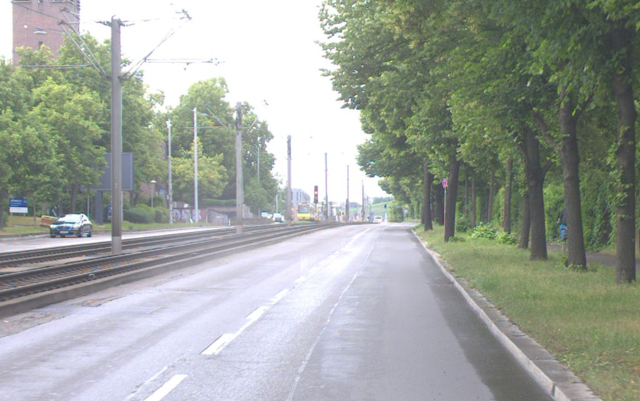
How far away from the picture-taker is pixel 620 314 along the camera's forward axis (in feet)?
72.0

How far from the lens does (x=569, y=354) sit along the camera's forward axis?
1738 cm

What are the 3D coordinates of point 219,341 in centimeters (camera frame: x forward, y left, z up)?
(1998, 113, -157)

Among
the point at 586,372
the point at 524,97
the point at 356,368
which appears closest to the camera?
the point at 586,372

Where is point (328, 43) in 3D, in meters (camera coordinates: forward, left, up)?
(44.70, -0.20, 3.88)

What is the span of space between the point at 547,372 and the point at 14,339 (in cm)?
675

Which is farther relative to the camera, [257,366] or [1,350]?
[1,350]

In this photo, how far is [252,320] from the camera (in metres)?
24.1

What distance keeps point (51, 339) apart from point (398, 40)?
2327 cm

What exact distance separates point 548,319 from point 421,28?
18452mm

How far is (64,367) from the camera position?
55.0ft

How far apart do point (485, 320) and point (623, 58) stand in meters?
6.23

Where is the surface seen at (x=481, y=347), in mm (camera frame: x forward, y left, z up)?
(19717, -1784, -1615)

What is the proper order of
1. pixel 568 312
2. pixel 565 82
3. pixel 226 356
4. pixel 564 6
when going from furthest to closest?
1. pixel 565 82
2. pixel 564 6
3. pixel 568 312
4. pixel 226 356

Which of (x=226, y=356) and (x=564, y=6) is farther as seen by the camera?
(x=564, y=6)

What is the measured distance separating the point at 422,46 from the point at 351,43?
2.35 meters

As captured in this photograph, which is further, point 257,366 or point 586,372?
point 257,366

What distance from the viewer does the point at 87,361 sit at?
17291mm

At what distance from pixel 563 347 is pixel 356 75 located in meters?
26.8

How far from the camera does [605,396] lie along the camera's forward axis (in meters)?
13.6

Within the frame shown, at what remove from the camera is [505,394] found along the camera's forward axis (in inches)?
576

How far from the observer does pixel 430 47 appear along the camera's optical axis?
131ft

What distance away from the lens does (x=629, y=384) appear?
44.9 feet
